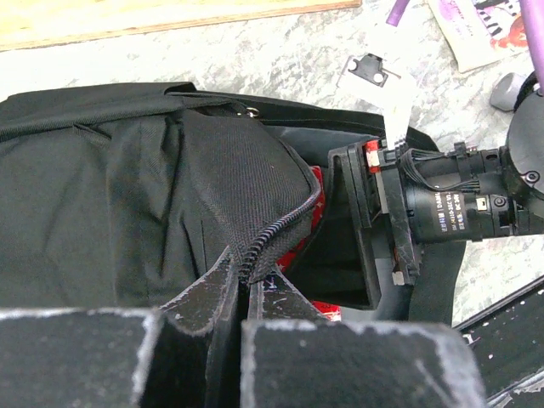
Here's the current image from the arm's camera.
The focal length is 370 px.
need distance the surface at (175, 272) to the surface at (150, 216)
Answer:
55 millimeters
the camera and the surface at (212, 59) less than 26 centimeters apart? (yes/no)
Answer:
no
